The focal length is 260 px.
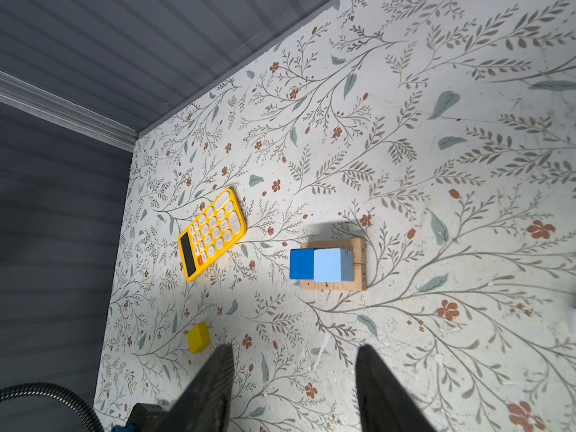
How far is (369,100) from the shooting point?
30.3 centimetres

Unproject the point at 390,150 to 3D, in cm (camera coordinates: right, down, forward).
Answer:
(11.2, -6.7, 27.7)

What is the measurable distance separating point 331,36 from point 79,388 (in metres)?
0.861

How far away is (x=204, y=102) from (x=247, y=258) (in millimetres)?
340

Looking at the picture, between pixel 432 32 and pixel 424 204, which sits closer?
pixel 424 204

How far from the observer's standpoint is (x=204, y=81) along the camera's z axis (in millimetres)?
578

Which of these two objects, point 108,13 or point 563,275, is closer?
point 563,275

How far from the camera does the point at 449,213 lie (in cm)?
23.2

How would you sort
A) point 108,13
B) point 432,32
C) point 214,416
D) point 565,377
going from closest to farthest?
point 214,416
point 565,377
point 432,32
point 108,13

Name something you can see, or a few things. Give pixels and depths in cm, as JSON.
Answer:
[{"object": "blue cube", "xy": [302, 264], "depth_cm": 26.7}, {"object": "light-blue cube", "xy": [333, 264], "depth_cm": 24.5}]

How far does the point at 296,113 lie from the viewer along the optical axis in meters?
0.373

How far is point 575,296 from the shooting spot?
176mm

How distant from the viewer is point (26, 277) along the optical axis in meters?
0.575

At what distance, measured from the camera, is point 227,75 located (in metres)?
0.504

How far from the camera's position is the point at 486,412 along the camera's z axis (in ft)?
0.639

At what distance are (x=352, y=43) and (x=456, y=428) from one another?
0.394 meters

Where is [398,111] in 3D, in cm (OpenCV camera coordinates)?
(12.2, -10.9, 27.9)

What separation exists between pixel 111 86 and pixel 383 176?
64.4cm
